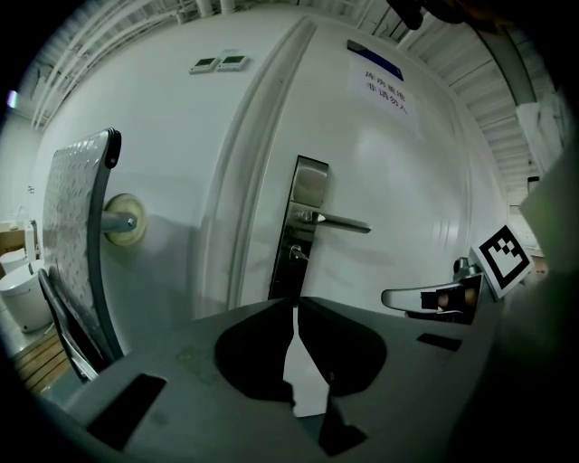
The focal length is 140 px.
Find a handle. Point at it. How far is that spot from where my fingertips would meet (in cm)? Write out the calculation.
Where the fingertips would meet: pixel (300, 293), depth ≈ 11.0 cm
Handle: pixel (324, 219), depth ≈ 21.6 cm
Forward = object depth − fingertip depth = 21.6 − 11.0 = 10.6 cm
Right of the fingertips ≈ 4.5 cm
Down from the fingertips ≈ -7.2 cm
Distance = √(forward² + right² + down²) = √(10.6² + 4.5² + (-7.2)²) = 13.6 cm
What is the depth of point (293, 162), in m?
0.266
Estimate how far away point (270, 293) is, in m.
0.273
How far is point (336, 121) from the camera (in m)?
0.274
